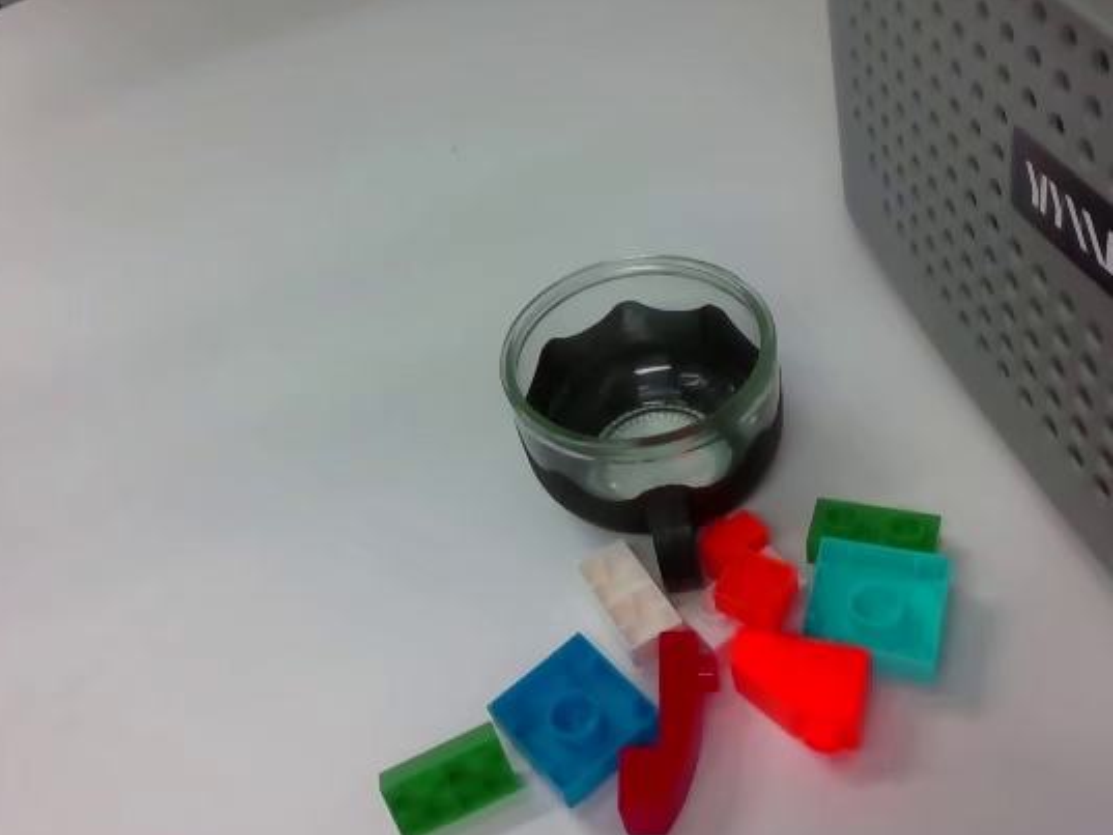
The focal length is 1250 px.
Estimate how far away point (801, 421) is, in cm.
37.8
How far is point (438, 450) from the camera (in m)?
0.41
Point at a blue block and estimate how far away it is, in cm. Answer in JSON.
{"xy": [575, 715], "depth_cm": 31.9}
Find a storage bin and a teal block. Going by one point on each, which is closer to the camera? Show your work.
Storage bin: at (971, 112), depth ≈ 28.9 cm
Teal block: at (877, 603), depth ≈ 31.9 cm
Depths: 28.9 < 31.9
Closer: storage bin
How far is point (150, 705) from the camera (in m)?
0.37
